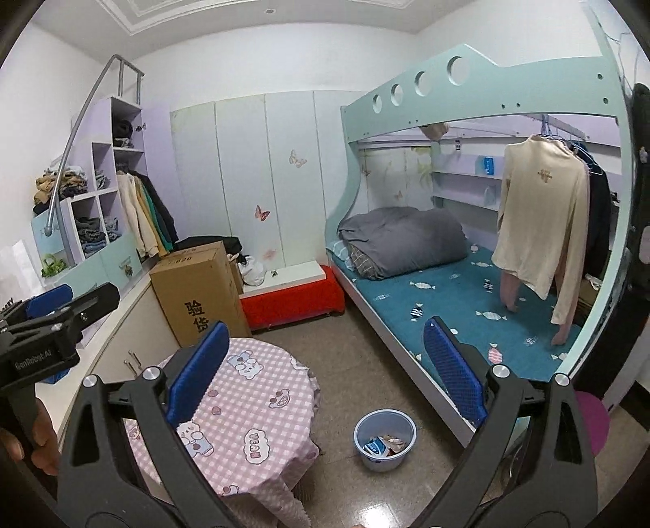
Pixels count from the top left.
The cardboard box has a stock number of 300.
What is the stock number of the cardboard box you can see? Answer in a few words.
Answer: Stock number 300
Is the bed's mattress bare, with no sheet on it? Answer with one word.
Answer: No
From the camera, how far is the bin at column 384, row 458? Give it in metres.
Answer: 0.66 meters.
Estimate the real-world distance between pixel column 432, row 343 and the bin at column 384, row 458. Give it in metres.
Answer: 0.92 meters.
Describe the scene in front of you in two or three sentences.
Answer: You are in a bedroom with a pale green bed frame, a teal patterned sheet and a grey pillow, with clothes hanging at the bed's side. Lilac and green shelves hold folded clothes on the left, near a cardboard box and a red item against the wall. A table with a pink checked cloth and a small bucket stand on the tiled floor.
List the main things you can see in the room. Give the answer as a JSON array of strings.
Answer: ["bed", "teal patterned sheet", "grey pillow", "hanging clothes", "cardboard box", "shelves", "folded clothes", "pink checked tablecloth", "small bucket", "red box-like item"]
